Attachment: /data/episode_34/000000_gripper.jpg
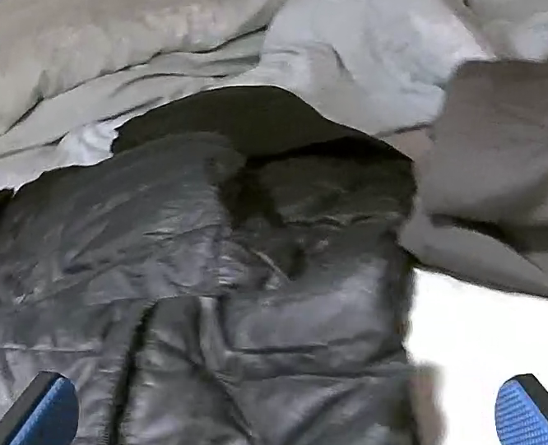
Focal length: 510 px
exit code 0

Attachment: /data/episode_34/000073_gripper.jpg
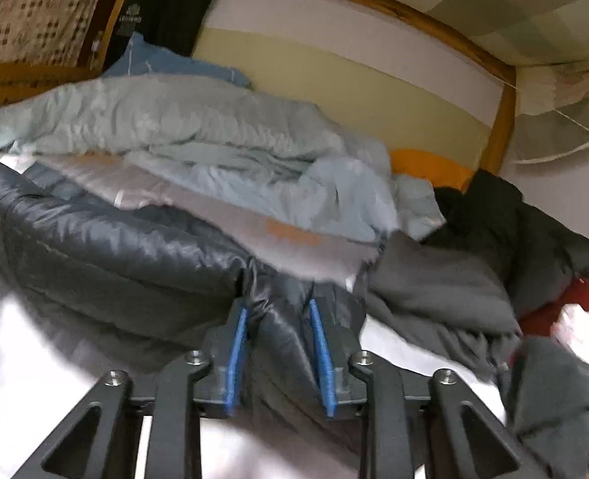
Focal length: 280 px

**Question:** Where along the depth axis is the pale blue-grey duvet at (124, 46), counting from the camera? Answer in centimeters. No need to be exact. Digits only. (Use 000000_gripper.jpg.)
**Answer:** 70

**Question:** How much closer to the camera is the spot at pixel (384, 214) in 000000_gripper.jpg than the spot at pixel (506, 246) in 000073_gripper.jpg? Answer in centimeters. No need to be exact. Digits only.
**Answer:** 21

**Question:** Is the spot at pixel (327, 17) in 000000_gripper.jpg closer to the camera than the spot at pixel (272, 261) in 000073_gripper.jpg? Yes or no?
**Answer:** no

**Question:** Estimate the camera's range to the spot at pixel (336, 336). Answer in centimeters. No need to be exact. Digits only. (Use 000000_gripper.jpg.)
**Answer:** 20

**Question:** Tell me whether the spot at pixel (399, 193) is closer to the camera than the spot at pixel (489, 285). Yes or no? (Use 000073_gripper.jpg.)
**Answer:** no

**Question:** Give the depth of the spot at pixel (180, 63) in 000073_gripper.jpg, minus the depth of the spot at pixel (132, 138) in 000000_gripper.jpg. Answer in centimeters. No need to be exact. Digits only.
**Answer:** 47

